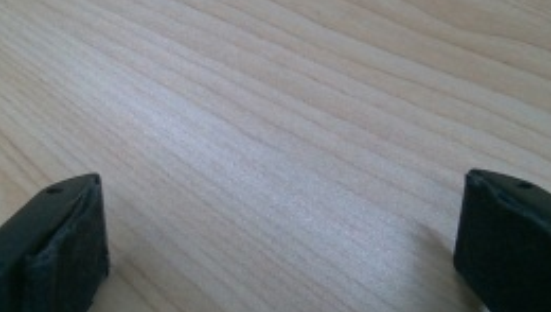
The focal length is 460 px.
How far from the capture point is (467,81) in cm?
13.2

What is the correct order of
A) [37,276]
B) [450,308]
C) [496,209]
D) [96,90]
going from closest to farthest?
[37,276]
[496,209]
[450,308]
[96,90]

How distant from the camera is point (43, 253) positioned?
0.062 m

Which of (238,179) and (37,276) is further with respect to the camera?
(238,179)

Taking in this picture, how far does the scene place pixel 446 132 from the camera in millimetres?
123

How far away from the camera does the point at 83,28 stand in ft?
0.446

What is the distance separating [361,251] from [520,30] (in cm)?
8.6

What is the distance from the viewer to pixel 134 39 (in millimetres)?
135

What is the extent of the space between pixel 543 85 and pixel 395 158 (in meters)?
0.049

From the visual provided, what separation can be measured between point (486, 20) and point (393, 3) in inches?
1.11

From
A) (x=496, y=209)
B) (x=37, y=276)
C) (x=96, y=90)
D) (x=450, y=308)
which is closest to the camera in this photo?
(x=37, y=276)

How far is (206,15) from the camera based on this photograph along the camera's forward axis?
0.139 meters

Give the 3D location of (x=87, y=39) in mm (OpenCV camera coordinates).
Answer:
(-56, -35, 134)

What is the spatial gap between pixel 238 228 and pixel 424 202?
0.151 feet

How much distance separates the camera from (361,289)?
0.104 meters

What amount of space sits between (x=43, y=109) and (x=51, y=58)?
0.018 m

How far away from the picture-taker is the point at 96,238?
0.085m

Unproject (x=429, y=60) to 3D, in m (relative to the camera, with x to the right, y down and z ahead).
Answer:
(0.043, -0.027, 0.135)

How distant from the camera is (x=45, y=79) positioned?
126 millimetres

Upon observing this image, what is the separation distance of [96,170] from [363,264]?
0.069 meters

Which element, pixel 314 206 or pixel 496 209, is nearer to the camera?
pixel 496 209

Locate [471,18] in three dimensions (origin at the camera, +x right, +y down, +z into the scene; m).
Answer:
(0.059, -0.042, 0.144)
